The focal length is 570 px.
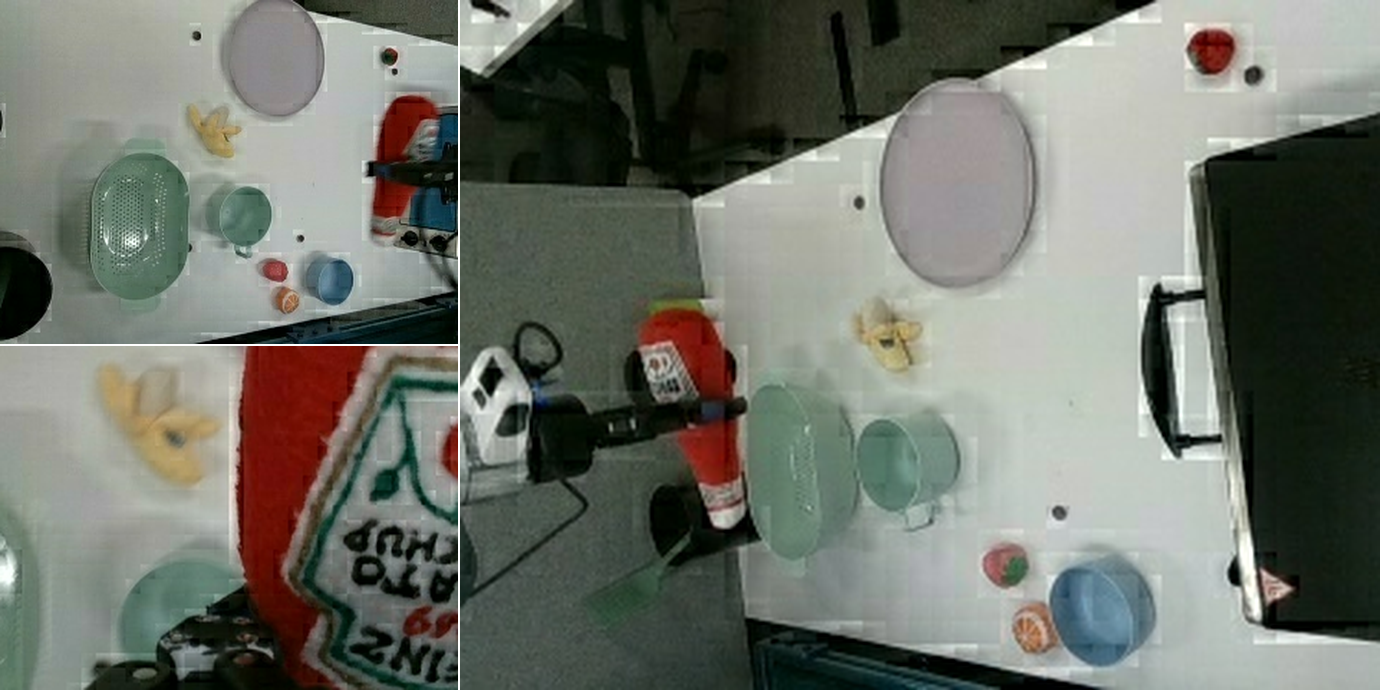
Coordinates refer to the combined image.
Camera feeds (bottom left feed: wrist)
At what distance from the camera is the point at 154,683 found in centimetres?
10.2

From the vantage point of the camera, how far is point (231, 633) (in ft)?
0.412

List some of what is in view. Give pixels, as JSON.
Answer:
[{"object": "Ketchup", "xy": [407, 513]}]

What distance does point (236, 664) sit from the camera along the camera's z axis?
10.9cm

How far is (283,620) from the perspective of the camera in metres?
0.130

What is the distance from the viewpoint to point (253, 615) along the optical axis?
13.5 cm

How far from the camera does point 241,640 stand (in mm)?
121
